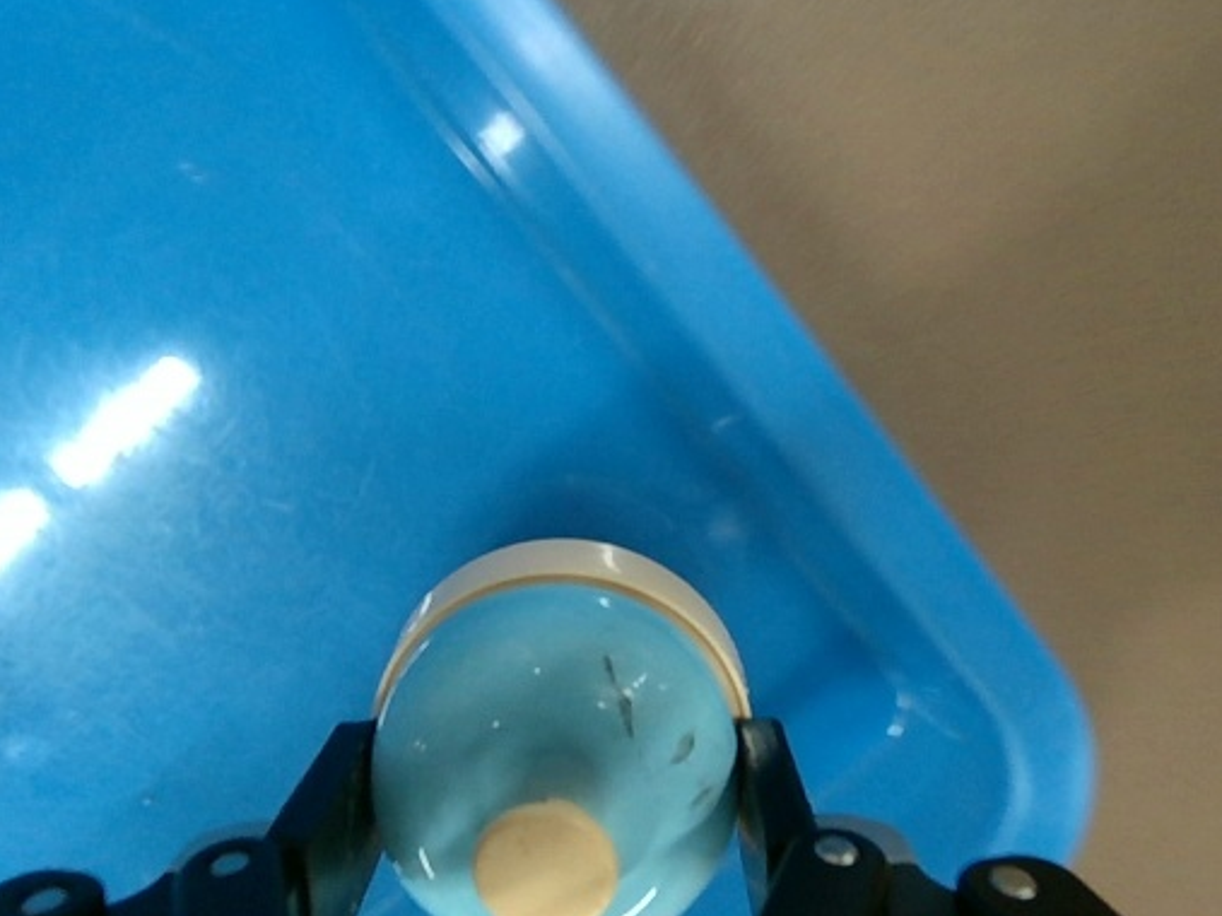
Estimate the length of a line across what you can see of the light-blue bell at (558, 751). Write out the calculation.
Physical size ≈ 5.3 cm
Edge pixels: (374, 738), (737, 765)
Size in the image = √((737 - 374)² + (765 - 738)²) = 364 px
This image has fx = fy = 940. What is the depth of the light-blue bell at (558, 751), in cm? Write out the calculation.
Depth = focal length × physical size / size in the image = 940 × 5.3 / 364 = 13.7 cm
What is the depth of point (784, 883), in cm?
10.7
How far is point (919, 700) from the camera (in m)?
0.176
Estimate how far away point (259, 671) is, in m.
0.176
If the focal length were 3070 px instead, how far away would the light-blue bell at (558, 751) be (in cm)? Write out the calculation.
Depth = focal length × physical size / size in the image = 3070 × 5.3 / 364 = 44.7 cm
